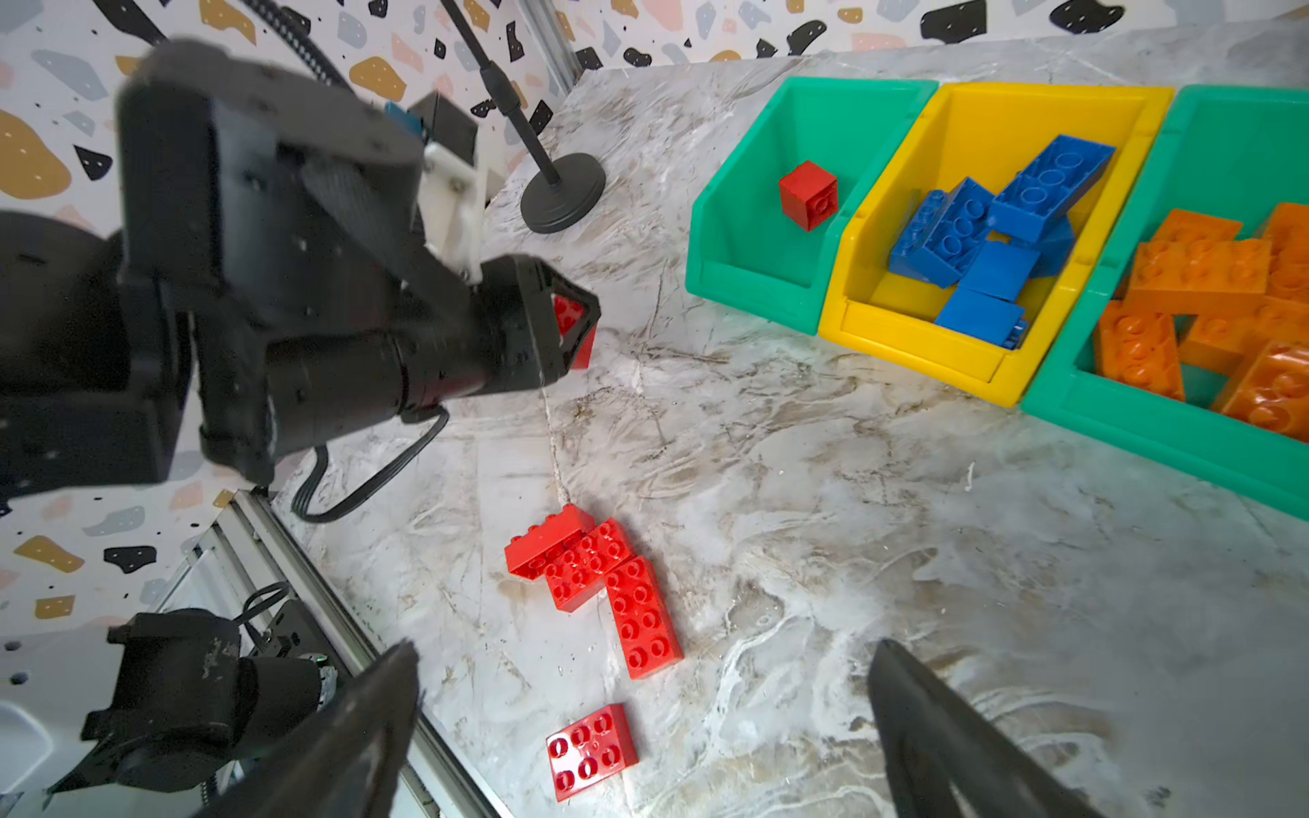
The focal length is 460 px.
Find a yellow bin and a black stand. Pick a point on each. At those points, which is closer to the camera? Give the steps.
Yellow bin: pixel (984, 129), depth ≈ 31.5 cm
Black stand: pixel (566, 189), depth ≈ 55.4 cm
Compare the depths: 31.5 < 55.4
Closer to the camera: yellow bin
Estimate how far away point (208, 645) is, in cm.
30.6
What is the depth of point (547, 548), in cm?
33.4
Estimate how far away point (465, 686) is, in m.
0.342
